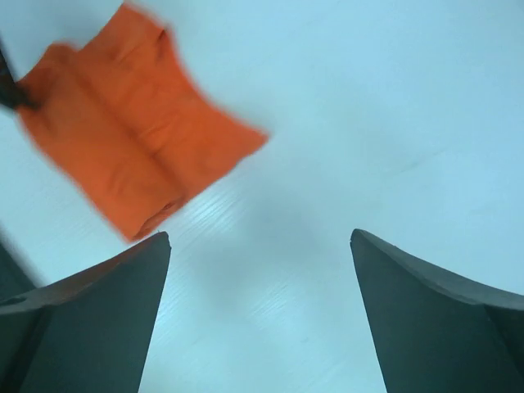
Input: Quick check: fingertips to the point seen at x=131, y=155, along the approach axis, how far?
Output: Roughly 16.6cm ahead of the tips.
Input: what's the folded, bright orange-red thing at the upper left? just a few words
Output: a piece of fabric
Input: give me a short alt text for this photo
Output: crumpled cloth on a pale surface
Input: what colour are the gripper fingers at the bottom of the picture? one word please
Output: grey
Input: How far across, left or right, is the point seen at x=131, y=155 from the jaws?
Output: Maybe 13.6cm left.
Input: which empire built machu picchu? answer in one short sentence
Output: machu picchu was built by the inca empire.
